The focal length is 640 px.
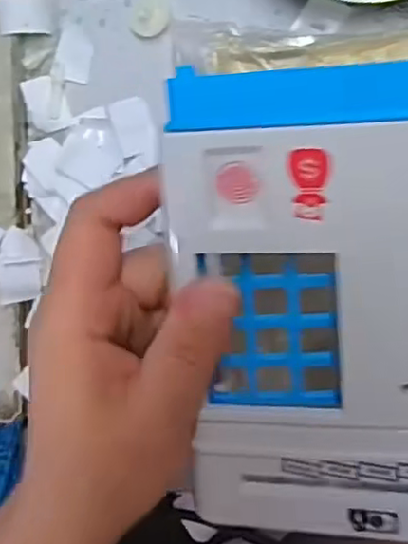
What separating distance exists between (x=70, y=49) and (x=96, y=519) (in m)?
0.225

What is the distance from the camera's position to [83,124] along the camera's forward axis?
0.324 m

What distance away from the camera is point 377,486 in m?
0.227

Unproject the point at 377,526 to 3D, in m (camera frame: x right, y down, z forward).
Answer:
(0.059, 0.084, 0.229)

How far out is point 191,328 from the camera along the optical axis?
205 millimetres

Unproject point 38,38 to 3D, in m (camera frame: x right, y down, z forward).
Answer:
(-0.088, -0.125, 0.326)

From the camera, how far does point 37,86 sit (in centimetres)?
32.8

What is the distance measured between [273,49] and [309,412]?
16.0 centimetres

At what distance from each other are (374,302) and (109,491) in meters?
0.106

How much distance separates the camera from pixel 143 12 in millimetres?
315

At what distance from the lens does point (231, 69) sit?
0.284m

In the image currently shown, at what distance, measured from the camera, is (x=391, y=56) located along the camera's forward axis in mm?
280

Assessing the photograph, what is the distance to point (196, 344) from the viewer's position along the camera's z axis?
0.207 meters

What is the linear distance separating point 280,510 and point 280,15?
0.733ft

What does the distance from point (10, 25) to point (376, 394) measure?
0.253m

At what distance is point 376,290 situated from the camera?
7.94 inches

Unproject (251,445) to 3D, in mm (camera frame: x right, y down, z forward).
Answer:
(17, 59, 232)

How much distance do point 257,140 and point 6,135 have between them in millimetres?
183
